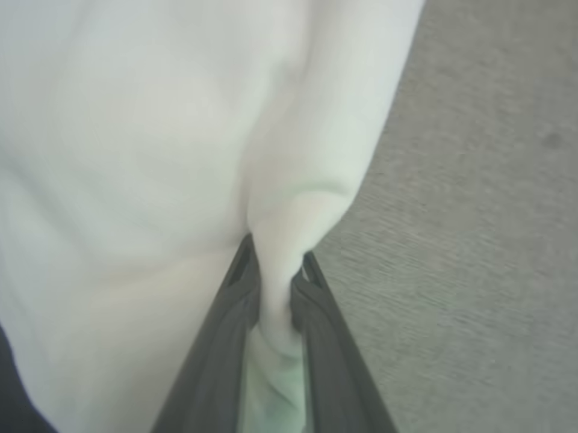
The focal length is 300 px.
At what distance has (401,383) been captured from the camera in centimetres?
13.0

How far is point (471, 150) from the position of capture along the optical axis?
5.25 inches

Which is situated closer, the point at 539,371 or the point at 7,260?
the point at 7,260

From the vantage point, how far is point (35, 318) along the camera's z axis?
0.10 m

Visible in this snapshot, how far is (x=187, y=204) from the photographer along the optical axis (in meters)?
0.10

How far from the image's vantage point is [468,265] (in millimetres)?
132

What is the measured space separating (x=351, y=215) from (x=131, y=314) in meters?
0.09

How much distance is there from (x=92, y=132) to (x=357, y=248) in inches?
4.36

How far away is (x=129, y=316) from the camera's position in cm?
10.0

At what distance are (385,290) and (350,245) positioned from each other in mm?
24

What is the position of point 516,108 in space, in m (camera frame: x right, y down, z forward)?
(0.102, -0.048, 0.138)

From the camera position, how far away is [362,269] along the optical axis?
4.95 inches

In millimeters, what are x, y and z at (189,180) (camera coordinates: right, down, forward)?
(-35, -13, 104)

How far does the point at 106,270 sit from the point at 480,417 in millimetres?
171

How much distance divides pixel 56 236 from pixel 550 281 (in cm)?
20.6

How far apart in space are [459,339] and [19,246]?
0.582ft

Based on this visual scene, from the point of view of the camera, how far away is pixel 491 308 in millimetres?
135

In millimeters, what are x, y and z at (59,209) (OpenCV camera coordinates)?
(-82, -2, 99)

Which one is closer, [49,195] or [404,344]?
[49,195]

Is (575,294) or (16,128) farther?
(575,294)

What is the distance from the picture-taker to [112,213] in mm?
103
